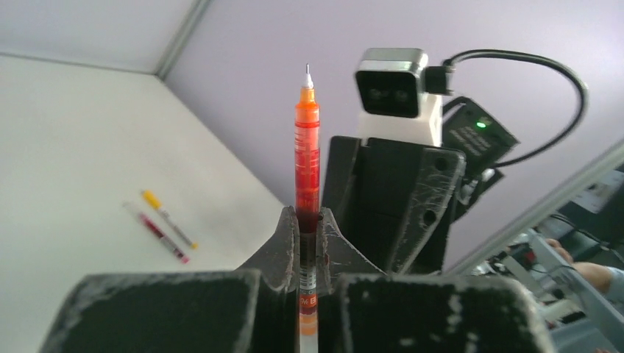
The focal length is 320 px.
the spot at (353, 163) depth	20.9 cm
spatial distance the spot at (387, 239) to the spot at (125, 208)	48.5 cm
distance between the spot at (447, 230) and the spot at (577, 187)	72.8 cm
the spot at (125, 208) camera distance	52.9 cm
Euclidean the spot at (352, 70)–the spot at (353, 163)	67.4 cm
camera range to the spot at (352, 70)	82.2 cm
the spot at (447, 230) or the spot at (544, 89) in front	The spot at (447, 230)
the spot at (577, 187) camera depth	70.9 cm
